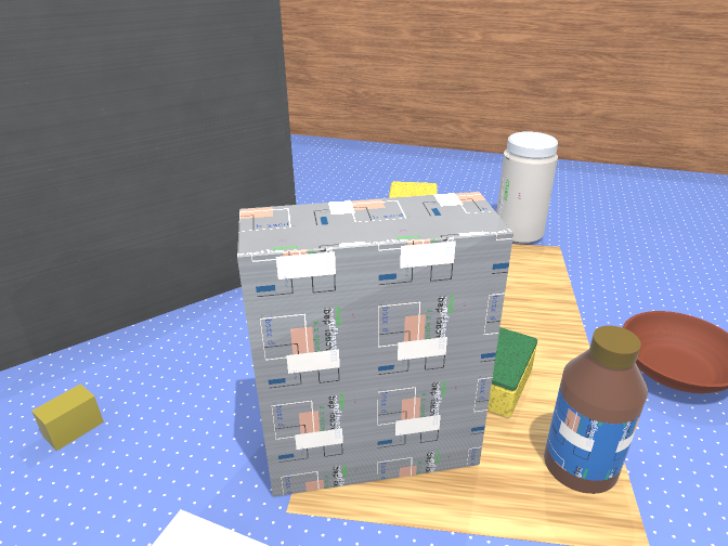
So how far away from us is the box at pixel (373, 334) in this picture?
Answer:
The camera is separated from the box at pixel (373, 334) by 34.9cm.
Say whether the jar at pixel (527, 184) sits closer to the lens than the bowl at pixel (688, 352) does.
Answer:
No.
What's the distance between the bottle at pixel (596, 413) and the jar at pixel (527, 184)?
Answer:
The actual distance between the bottle at pixel (596, 413) and the jar at pixel (527, 184) is close to 37.4cm.
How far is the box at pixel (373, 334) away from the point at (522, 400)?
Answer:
The distance separating the box at pixel (373, 334) and the point at (522, 400) is roughly 21.0cm.
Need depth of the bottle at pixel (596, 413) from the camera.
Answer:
From the lens, the bottle at pixel (596, 413) is about 37.1cm away.
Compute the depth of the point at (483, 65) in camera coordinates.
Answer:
In this image, the depth of the point at (483, 65) is roughly 95.1cm.
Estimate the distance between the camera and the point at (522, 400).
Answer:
The depth at the point at (522, 400) is 49.2cm.
